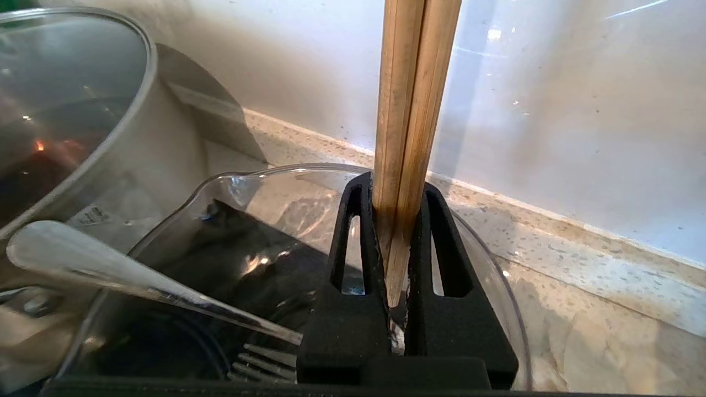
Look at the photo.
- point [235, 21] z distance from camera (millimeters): 257
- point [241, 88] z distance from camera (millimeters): 303
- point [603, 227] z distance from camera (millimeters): 221
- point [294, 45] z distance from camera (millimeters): 244
